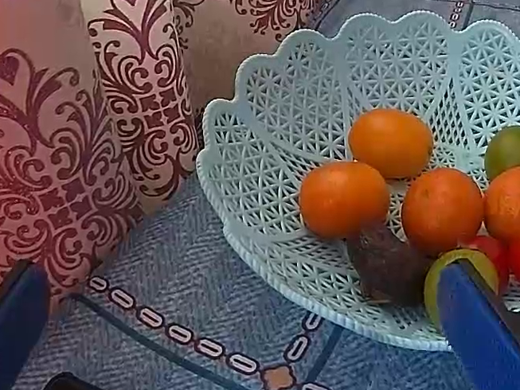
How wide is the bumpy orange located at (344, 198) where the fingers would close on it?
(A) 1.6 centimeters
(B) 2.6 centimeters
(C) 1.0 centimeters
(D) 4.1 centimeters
(D) 4.1 centimeters
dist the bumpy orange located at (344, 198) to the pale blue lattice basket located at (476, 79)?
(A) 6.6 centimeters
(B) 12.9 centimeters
(B) 12.9 centimeters
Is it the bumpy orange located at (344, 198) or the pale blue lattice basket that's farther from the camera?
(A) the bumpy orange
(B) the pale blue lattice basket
(B) the pale blue lattice basket
